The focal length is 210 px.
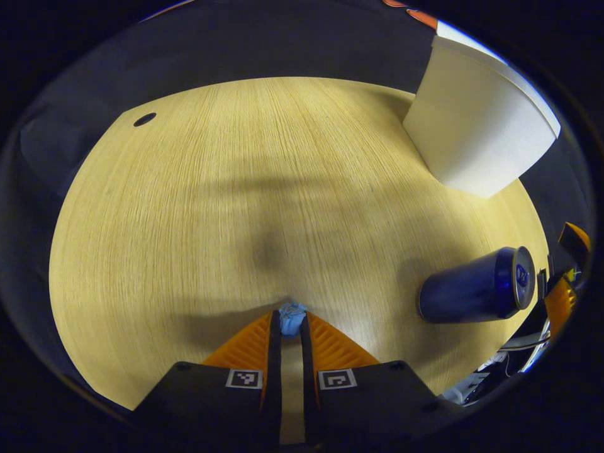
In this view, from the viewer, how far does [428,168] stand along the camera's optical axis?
220 mm

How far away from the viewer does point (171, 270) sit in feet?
0.440

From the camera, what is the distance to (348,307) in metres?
0.141

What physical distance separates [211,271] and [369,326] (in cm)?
13.5

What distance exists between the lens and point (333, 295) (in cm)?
14.4

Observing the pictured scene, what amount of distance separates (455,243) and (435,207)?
53 mm

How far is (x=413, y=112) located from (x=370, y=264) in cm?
25.4

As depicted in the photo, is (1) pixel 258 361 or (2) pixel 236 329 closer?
(1) pixel 258 361

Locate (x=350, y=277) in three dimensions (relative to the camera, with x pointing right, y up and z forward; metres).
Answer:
(0.039, -0.046, 0.151)

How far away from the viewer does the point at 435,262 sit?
0.544 ft

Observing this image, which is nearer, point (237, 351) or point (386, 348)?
point (237, 351)

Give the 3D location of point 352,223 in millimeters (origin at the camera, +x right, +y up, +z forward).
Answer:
(44, 3, 171)

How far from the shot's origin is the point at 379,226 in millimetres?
173

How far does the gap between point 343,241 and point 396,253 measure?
0.051m

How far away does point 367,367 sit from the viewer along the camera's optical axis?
52 millimetres

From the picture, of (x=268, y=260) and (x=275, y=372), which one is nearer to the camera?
(x=275, y=372)

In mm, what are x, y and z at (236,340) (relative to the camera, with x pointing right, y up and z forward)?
(-28, -57, 72)

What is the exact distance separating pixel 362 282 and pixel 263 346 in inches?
4.06

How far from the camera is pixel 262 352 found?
0.216ft

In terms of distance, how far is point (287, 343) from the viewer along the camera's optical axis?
0.099 m

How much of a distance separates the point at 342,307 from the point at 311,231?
73 millimetres
